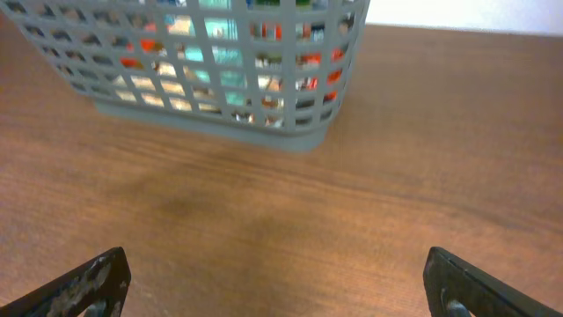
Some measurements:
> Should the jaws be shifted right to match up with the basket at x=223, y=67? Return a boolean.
false
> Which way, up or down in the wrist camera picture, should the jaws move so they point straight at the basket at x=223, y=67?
up
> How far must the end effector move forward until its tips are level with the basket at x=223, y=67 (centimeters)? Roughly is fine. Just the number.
18
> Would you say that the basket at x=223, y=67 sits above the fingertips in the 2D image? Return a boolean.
true
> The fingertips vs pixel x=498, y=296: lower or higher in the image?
higher
